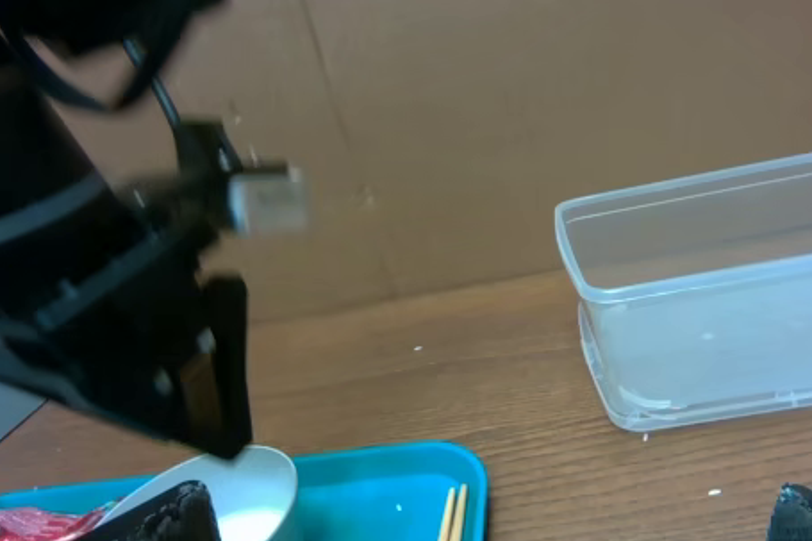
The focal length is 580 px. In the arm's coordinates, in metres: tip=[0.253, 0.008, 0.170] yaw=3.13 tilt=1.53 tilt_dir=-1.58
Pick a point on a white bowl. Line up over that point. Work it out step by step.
White bowl: pixel (250, 482)
Where the gripper would land: below the picture
Offset right in the picture ≈ -0.186 m
Offset up in the picture ≈ 0.203 m
Picture right, in the arm's axes = (cos(yaw), sin(yaw)) = (cos(3.13), sin(3.13)) = (-1.000, 0.012)
Picture up, in the arm's axes = (-sin(yaw), cos(yaw)) = (-0.012, -1.000)
Move = offset right × picture right + offset up × picture up = -0.186 × (-1.000, 0.012) + 0.203 × (-0.012, -1.000) = (0.184, -0.205) m
New position = tip + move = (0.253, 0.008) + (0.184, -0.205) = (0.437, -0.197) m
Length of the move = √(0.184² + (-0.205)²) = 0.275 m
Lined up to begin with (within 0.02 m)? 0.275 ≥ 0.02, so no
